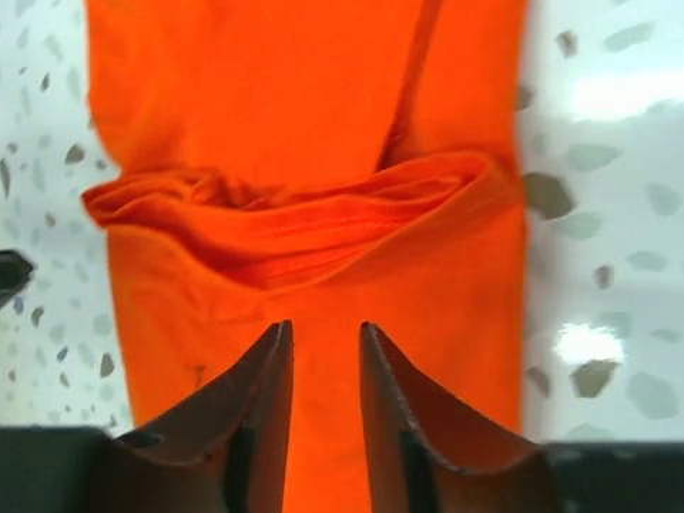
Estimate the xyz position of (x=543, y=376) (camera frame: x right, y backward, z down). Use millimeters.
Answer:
(79, -221, 47)

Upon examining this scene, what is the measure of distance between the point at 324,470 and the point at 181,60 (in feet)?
0.65

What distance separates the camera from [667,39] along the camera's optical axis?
7.16 inches

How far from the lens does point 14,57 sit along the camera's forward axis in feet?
1.13

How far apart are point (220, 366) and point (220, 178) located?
0.307 ft

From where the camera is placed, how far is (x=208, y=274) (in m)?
0.26

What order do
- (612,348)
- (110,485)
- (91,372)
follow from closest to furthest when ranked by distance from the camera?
(110,485) < (612,348) < (91,372)

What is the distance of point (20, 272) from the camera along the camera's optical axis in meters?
0.22

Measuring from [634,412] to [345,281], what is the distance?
12.1 cm

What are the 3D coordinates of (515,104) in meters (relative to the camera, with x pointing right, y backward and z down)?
(0.063, -0.207, -0.056)

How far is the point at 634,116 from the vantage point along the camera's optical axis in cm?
19.0

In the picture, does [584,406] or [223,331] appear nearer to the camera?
[584,406]

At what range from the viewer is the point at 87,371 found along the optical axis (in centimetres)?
36.7

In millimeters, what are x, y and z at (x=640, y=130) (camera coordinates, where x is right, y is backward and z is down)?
(100, -190, -42)

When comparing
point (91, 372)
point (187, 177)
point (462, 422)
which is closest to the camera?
point (462, 422)

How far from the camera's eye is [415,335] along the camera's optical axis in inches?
8.92

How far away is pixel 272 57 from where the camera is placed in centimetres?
23.8

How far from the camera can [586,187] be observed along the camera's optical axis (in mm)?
201

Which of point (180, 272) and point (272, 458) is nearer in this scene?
point (272, 458)

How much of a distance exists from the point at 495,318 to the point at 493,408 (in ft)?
0.12

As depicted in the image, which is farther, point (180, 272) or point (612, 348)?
point (180, 272)

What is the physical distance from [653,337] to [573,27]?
0.366ft

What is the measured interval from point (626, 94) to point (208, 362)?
21.6cm
